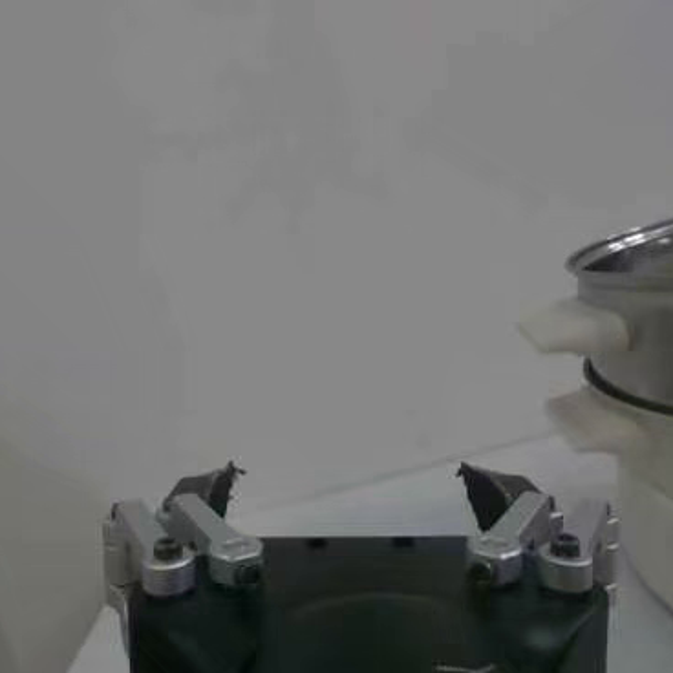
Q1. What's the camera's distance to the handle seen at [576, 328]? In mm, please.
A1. 344

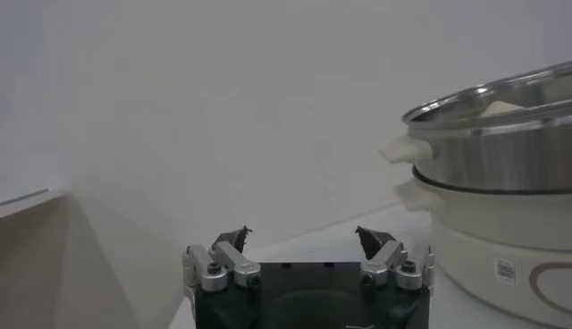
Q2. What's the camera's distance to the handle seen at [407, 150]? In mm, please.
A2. 339

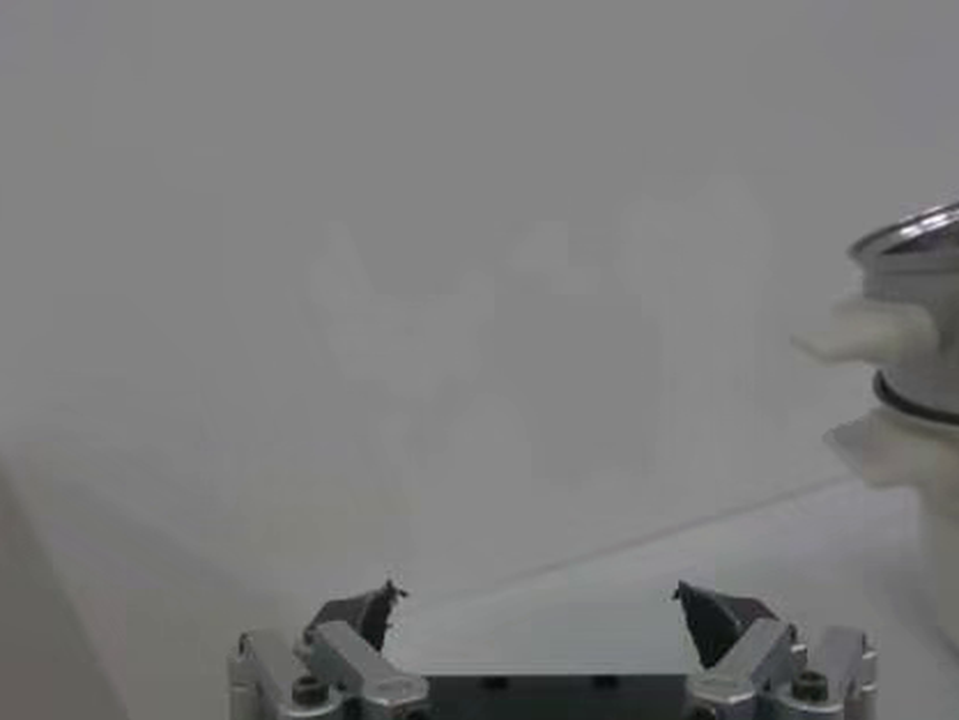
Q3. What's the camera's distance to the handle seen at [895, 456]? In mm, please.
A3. 352

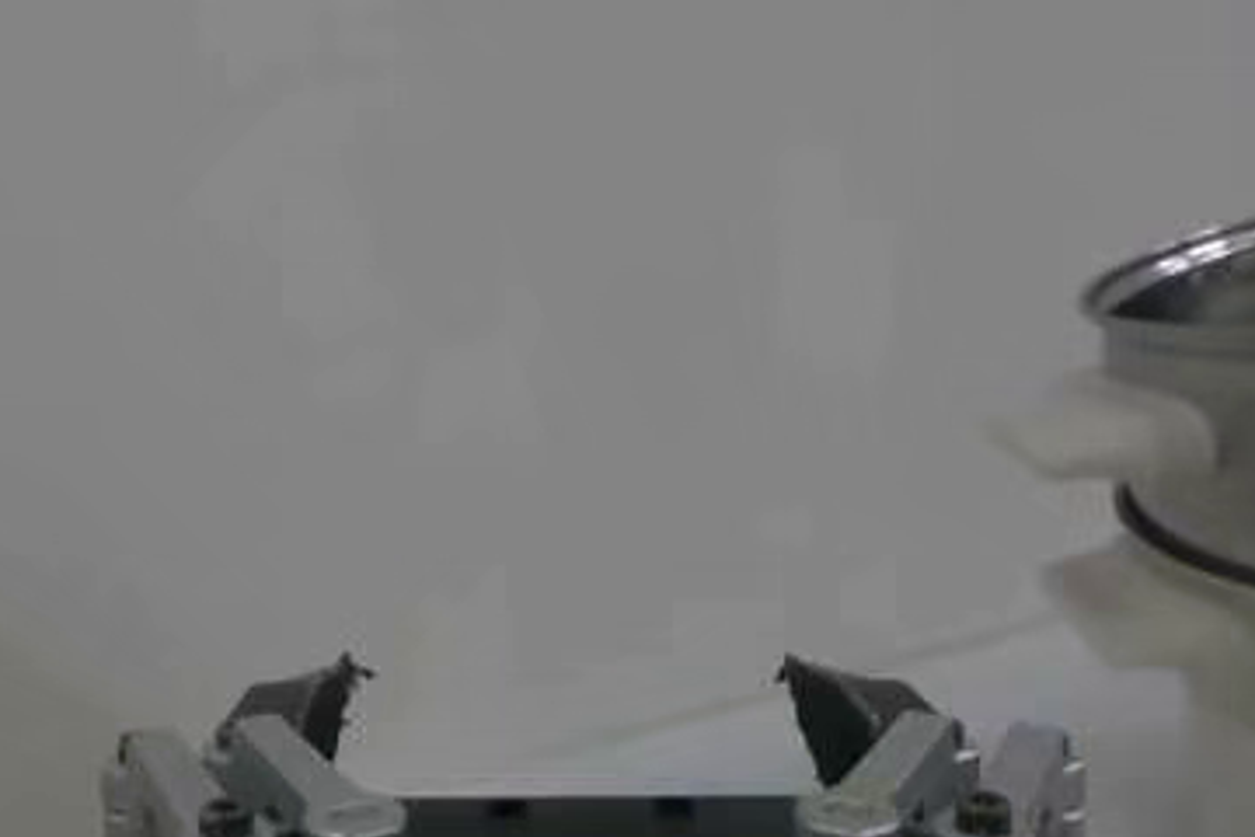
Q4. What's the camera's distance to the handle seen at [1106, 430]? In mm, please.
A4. 343

